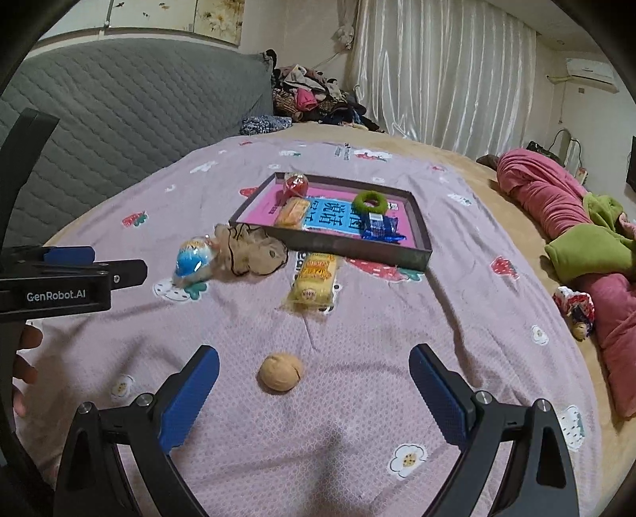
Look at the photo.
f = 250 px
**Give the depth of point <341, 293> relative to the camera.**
280 mm

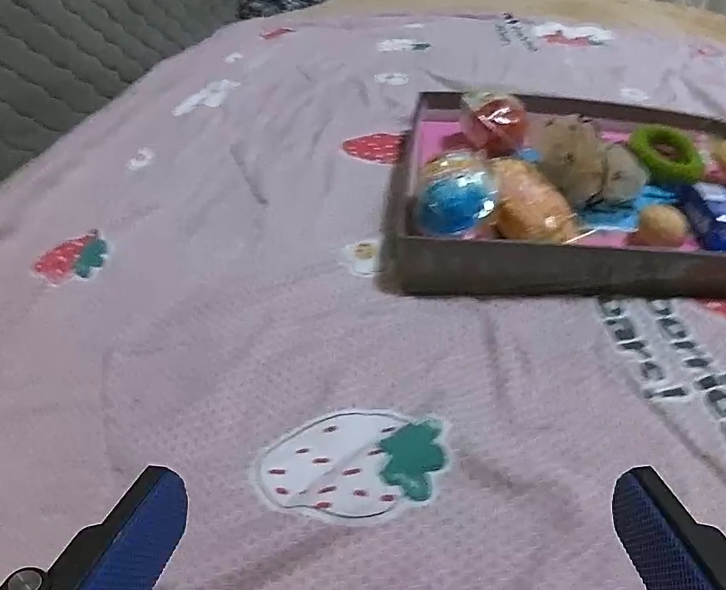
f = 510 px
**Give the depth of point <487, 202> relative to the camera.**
282 mm

